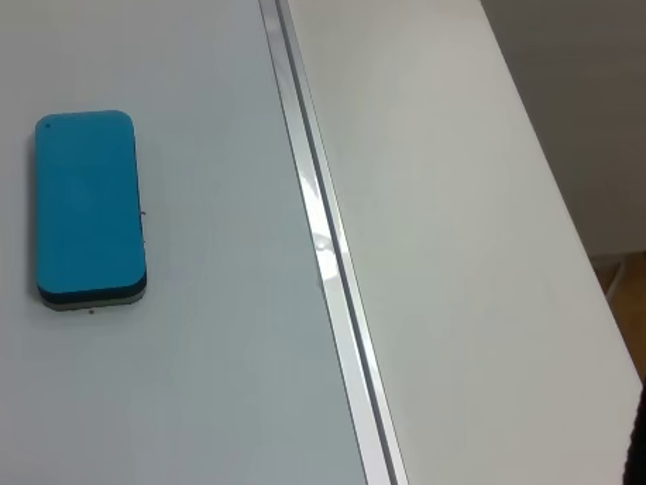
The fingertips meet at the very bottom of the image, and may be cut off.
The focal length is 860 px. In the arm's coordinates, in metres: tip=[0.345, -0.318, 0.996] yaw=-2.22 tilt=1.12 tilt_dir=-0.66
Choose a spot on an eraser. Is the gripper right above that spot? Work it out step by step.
Eraser: at (89, 203)
Spot straight below the gripper: below the image
Gap right in the image ≈ -0.070 m
Gap up in the image ≈ 0.244 m
Image right, in the arm's axes = (cos(yaw), sin(yaw)) = (cos(-2.22), sin(-2.22)) = (-0.605, -0.797)
Image up, in the arm's axes = (-sin(yaw), cos(yaw)) = (0.797, -0.605)
Move = gap right × image right + gap up × image up = -0.070 × (-0.605, -0.797) + 0.244 × (0.797, -0.605) = (0.237, -0.092) m
Target = tip + move = (0.345, -0.318) + (0.237, -0.092) = (0.582, -0.410) m
Distance to move = √(0.237² + (-0.092)²) = 0.254 m
Lined up (within 0.02 m)? 0.254 ≥ 0.02, so no
